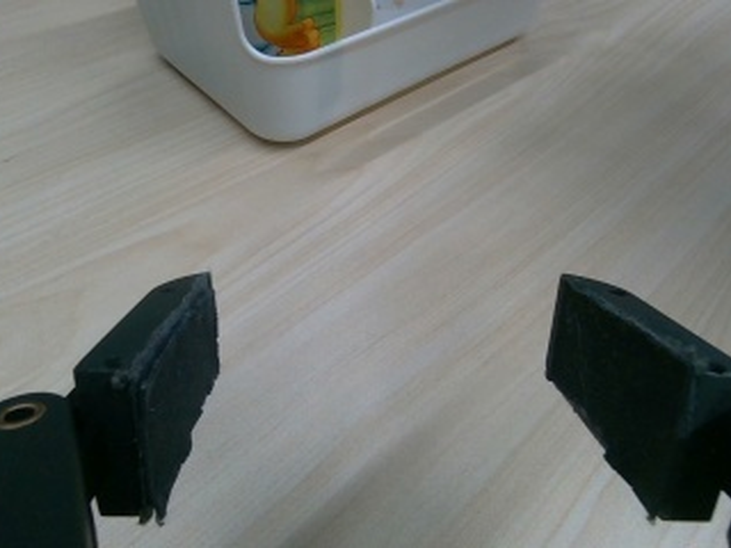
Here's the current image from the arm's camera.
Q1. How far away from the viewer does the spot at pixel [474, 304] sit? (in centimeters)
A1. 19.8 centimeters

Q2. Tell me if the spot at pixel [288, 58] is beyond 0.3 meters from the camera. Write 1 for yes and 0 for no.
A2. 0

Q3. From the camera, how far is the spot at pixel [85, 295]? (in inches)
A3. 7.2 inches

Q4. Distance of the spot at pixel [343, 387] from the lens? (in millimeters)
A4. 173 millimeters

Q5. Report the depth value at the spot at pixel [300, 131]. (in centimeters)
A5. 23.2 centimeters

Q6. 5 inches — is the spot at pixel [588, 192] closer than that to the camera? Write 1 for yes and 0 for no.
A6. 0

